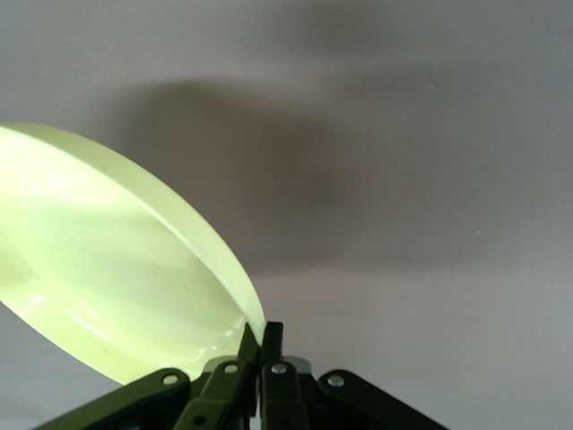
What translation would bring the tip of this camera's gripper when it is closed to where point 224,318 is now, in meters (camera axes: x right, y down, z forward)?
(-0.020, -0.010, 0.004)

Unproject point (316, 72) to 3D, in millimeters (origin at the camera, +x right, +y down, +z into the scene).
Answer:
(19, -97, 232)

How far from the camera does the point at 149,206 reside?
11.2cm

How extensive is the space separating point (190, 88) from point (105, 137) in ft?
0.28

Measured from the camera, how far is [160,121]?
0.857 ft

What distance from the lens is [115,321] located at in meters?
0.19

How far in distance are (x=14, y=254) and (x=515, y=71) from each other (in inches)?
12.22

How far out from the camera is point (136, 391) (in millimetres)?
104

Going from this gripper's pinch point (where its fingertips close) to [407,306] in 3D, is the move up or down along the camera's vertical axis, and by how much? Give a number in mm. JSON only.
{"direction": "down", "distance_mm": 30}

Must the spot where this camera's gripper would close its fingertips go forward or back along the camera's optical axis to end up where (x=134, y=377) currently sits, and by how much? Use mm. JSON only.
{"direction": "forward", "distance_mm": 27}

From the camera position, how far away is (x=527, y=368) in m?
0.38

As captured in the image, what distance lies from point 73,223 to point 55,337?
0.241ft

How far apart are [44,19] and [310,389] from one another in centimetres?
27.9

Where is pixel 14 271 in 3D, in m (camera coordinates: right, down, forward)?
(-0.141, 0.028, 0.176)

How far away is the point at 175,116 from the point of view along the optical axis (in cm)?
25.8

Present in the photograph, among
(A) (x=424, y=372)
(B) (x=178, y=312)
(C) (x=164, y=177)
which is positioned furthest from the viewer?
(A) (x=424, y=372)

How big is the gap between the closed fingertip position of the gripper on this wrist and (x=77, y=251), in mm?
103

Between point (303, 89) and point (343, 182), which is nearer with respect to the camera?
point (303, 89)

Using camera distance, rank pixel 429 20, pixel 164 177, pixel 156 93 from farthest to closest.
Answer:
pixel 164 177 > pixel 156 93 > pixel 429 20

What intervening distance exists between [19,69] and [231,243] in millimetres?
206

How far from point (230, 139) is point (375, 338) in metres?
0.26

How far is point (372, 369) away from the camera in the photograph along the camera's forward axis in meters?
0.41

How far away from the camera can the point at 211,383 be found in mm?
109

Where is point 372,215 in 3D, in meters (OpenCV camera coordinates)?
(0.069, -0.001, 0.290)

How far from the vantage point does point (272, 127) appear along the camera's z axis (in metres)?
0.26

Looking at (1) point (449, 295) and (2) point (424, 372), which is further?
(2) point (424, 372)

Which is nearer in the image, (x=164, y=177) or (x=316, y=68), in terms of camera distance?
(x=316, y=68)
